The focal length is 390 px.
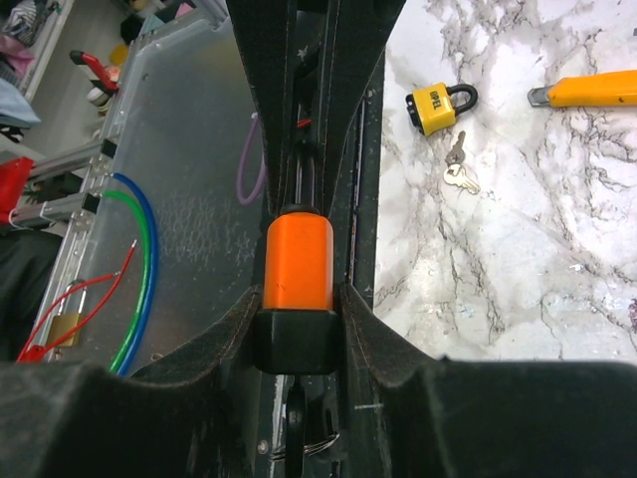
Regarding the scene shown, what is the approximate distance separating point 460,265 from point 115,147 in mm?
682

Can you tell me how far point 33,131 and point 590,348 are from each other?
2.450 m

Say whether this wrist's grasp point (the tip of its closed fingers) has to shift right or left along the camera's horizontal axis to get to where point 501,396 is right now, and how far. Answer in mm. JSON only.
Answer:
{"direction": "right", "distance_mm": 21}

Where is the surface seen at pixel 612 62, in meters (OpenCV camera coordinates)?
(0.268, -0.165, 0.355)

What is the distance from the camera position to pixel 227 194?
542mm

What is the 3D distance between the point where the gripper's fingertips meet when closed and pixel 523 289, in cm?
24.9

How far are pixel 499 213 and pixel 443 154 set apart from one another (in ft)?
0.292

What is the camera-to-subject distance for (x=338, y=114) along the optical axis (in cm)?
11.5

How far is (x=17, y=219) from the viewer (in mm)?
791

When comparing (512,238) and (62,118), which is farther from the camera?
(62,118)

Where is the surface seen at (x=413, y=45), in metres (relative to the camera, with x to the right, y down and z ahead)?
(0.114, -0.243, 0.479)

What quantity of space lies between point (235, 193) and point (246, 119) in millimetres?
125

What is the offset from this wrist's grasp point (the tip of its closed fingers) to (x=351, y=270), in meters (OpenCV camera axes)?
(0.038, 0.011, 0.267)

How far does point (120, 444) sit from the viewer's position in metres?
0.040

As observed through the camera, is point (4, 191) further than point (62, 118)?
No

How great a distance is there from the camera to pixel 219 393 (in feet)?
0.213

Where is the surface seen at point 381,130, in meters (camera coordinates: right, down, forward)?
(0.071, -0.131, 0.459)

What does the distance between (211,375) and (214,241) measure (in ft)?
1.549

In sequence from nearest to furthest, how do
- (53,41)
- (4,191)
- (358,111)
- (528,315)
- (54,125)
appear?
1. (528,315)
2. (358,111)
3. (4,191)
4. (53,41)
5. (54,125)

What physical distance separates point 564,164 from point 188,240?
45.8 centimetres

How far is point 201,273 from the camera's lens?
1.685 feet

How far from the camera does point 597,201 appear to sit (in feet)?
1.053

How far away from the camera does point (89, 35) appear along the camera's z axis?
7.867ft

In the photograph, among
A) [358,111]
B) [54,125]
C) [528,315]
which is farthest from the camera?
[54,125]

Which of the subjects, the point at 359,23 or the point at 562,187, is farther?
the point at 562,187

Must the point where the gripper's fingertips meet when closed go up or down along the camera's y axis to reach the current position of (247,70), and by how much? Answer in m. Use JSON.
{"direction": "up", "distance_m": 0.066}

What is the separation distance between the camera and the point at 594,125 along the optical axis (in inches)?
13.50
